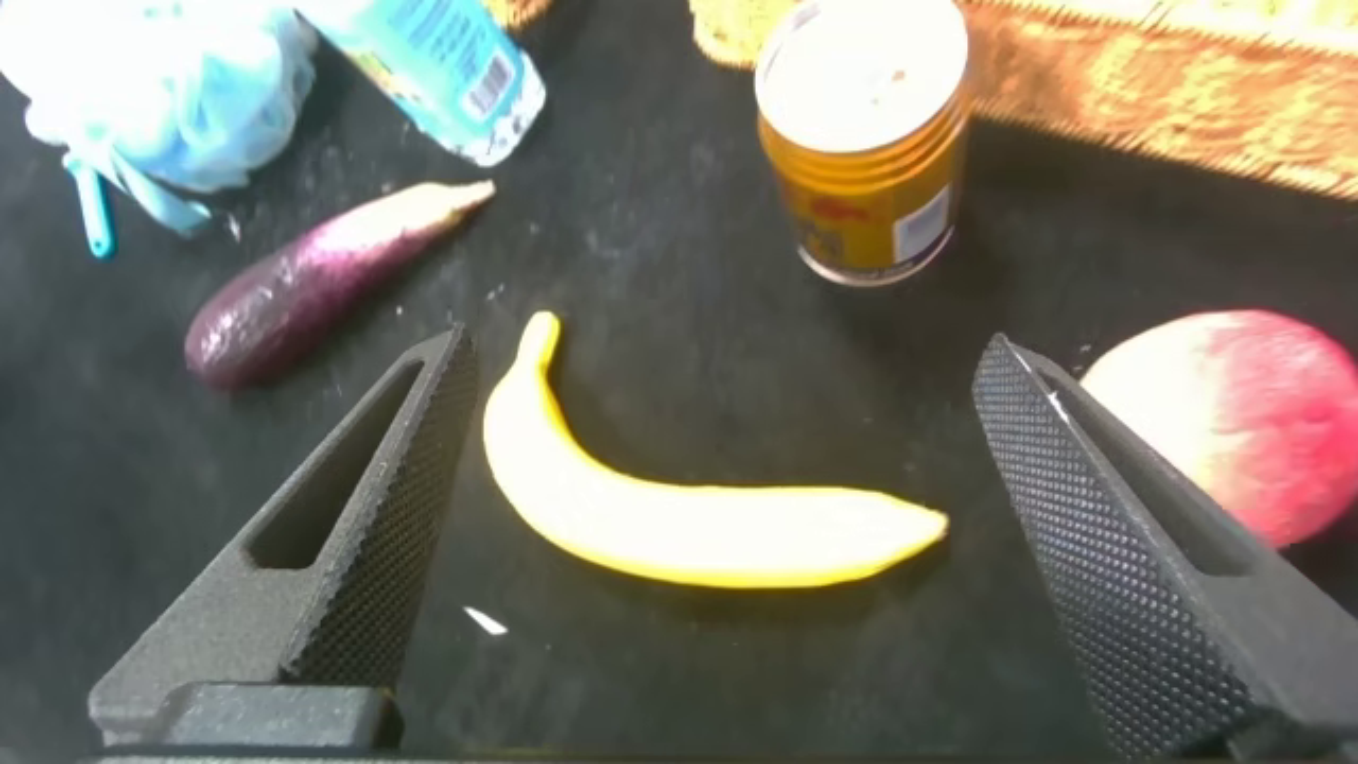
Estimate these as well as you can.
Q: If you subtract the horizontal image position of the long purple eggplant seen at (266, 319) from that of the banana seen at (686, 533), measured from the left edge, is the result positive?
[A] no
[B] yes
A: [B]
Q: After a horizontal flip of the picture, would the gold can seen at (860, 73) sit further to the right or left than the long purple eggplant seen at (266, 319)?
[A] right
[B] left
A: [B]
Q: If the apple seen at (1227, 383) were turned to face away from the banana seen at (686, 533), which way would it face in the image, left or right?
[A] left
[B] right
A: [B]
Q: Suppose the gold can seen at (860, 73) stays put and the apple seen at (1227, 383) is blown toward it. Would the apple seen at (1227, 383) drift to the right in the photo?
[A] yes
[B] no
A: [B]
